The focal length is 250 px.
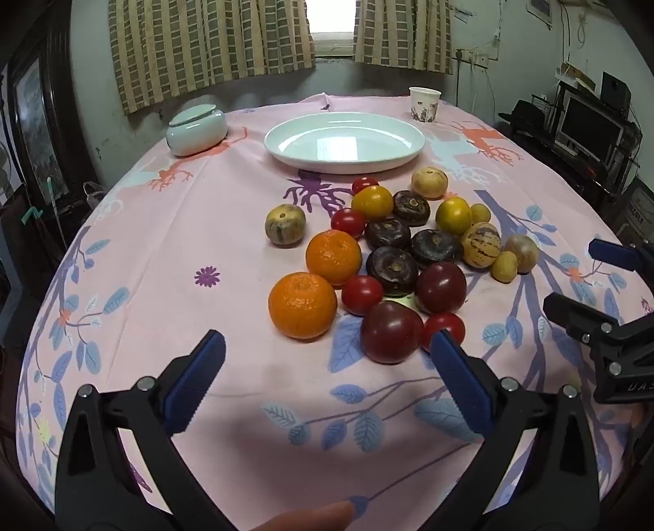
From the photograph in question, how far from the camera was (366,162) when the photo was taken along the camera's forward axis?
27.6 cm

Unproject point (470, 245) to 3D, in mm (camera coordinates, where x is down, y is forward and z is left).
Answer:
(-12, 194, -125)

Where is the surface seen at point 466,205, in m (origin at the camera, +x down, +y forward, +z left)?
(-0.054, 0.218, -0.138)

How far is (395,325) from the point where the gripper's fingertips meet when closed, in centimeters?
4.1

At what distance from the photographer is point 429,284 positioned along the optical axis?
164 mm

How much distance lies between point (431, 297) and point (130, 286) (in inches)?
10.96

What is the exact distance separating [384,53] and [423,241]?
3.338ft

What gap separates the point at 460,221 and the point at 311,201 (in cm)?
16.1

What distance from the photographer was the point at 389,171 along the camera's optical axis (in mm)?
324

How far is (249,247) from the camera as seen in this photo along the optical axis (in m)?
0.237

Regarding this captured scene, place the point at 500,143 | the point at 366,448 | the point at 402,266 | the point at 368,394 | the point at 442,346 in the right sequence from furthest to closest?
the point at 500,143
the point at 402,266
the point at 368,394
the point at 366,448
the point at 442,346

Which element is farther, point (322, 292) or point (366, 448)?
point (322, 292)

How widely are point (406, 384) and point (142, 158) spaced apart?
661 mm

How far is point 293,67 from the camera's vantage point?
77.4 cm

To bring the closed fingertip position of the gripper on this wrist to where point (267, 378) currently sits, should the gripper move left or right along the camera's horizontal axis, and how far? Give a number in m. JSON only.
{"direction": "left", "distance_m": 0.039}

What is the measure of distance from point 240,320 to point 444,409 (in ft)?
0.520

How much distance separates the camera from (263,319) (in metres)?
0.182

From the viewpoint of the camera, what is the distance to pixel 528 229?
0.785 feet

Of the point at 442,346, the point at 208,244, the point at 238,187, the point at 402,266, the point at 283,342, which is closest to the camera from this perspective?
the point at 442,346

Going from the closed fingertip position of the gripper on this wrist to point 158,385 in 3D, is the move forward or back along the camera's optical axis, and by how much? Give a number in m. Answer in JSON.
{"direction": "back", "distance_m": 0.070}

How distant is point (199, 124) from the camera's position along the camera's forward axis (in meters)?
0.394

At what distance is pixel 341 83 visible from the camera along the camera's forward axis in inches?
36.78

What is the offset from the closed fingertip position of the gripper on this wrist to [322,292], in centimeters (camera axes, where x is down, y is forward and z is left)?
(-1.3, 3.0, 0.3)

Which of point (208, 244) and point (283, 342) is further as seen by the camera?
point (208, 244)

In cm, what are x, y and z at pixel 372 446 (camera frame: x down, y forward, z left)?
(10.8, 11.4, -2.6)

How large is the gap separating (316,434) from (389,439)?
4.3 cm

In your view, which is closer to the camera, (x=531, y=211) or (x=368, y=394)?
(x=368, y=394)
